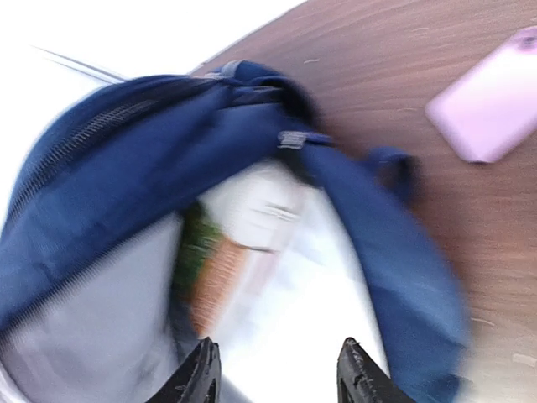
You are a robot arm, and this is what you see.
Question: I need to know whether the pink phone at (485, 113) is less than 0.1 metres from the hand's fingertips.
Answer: No

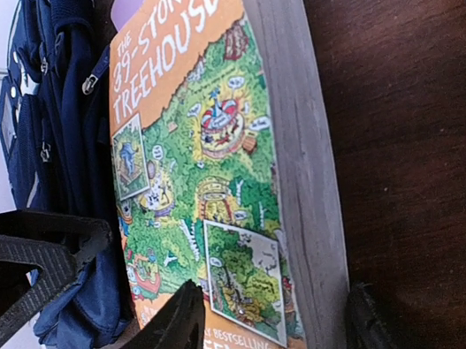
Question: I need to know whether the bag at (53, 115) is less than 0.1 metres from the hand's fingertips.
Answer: No

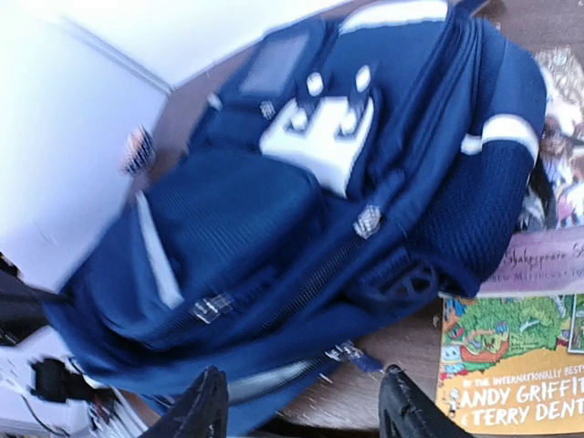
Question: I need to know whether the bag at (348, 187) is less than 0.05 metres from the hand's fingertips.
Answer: No

